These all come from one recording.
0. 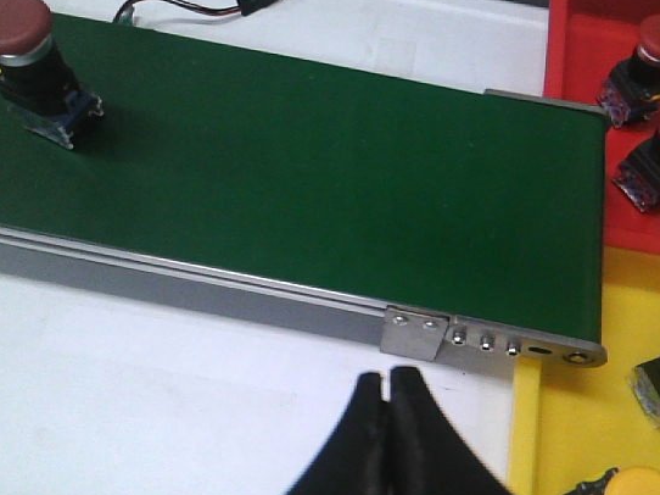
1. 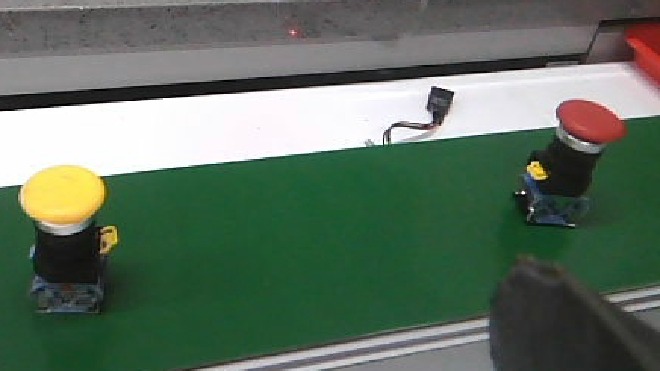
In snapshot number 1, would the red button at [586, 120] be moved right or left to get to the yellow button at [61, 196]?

Left.

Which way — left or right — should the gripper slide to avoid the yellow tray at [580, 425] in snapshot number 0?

Left.

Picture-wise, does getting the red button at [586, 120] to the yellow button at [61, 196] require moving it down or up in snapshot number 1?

Down.

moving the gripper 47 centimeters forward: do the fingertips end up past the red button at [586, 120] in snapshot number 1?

Yes.

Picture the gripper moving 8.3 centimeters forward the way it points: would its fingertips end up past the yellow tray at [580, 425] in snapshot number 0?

No.

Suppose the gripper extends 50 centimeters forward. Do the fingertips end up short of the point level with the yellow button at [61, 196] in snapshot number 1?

No.

